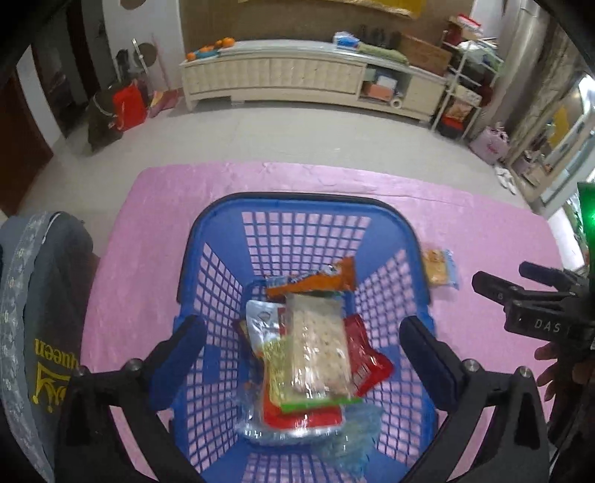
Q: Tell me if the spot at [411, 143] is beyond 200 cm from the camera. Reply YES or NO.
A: NO
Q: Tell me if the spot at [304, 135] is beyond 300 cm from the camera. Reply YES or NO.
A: NO
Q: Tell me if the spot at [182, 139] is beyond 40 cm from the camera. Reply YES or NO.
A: YES
